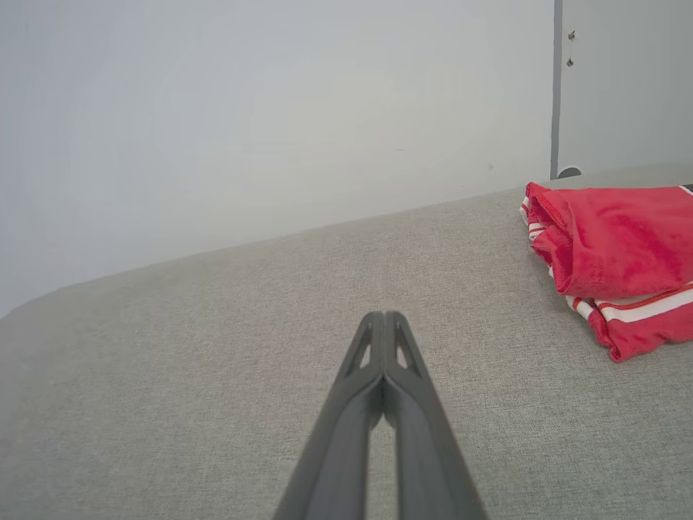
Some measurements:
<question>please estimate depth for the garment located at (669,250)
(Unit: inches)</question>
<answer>I'd estimate 8.2 in.</answer>
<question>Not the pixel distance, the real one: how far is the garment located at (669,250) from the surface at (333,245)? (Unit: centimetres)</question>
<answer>roughly 30.2 cm</answer>
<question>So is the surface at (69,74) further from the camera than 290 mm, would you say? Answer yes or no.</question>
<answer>Yes</answer>
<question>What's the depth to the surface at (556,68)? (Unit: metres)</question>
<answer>It's 0.507 m away.</answer>
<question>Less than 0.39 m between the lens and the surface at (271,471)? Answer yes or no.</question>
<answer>Yes</answer>
